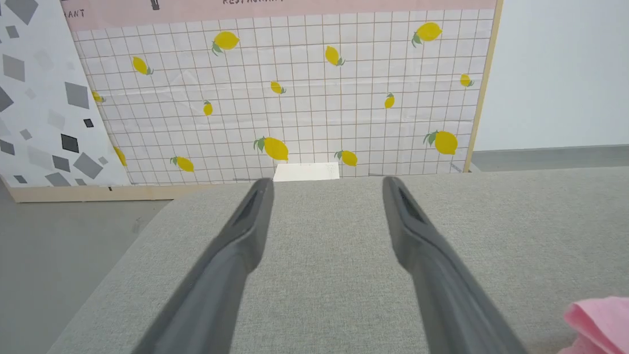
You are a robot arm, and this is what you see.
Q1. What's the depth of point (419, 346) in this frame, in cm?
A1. ~22.5 cm

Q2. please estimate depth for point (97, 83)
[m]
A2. ~0.826 m

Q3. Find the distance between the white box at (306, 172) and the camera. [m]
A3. ~0.911 m

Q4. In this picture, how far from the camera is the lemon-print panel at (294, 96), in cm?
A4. ~84.1 cm

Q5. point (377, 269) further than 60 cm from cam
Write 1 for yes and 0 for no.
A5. 0

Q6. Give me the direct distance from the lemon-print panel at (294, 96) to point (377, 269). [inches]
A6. ~25.8 in

